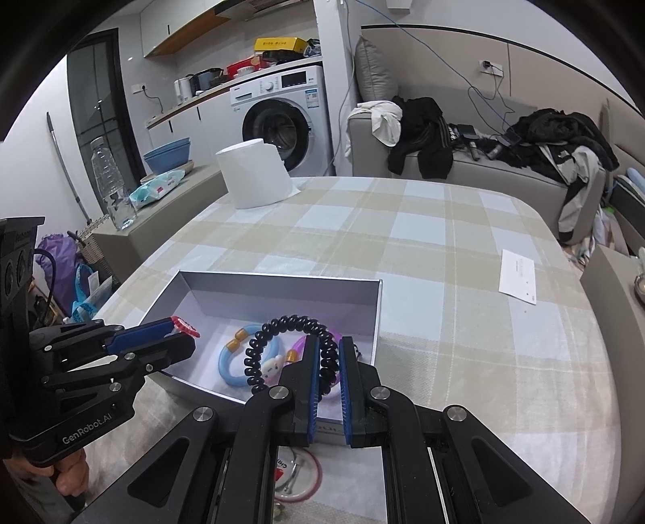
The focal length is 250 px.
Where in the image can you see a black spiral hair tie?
(282,327)

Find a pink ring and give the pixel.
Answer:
(302, 476)

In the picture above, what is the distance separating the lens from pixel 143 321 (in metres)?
0.158

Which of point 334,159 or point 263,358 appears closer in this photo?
point 263,358

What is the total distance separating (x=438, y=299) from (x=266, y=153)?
38.4 cm

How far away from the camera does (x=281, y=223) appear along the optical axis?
0.373 m

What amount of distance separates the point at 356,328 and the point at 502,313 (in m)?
0.147

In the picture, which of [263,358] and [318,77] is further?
[318,77]

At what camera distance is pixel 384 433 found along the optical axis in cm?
6.6

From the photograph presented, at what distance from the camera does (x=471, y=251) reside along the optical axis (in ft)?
0.891

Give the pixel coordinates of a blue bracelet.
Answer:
(234,363)

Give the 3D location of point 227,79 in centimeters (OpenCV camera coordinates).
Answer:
(-70.8, -138.6, 119.4)

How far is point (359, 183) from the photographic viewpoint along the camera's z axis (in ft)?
1.537

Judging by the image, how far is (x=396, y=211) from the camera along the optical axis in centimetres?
36.3

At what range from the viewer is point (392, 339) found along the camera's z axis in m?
0.199

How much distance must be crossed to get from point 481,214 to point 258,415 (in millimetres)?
408

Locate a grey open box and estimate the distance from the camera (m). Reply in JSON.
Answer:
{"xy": [282, 288], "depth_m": 0.185}

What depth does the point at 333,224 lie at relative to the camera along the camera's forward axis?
0.351m

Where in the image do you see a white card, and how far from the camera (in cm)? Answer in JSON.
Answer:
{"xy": [518, 280], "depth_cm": 22.4}

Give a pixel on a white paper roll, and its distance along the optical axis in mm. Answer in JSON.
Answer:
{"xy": [256, 177], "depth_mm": 409}

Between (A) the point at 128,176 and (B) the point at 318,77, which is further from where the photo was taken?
(A) the point at 128,176

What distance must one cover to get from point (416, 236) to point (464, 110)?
142.6cm

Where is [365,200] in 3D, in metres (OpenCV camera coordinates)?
(0.060, -0.132, 0.402)
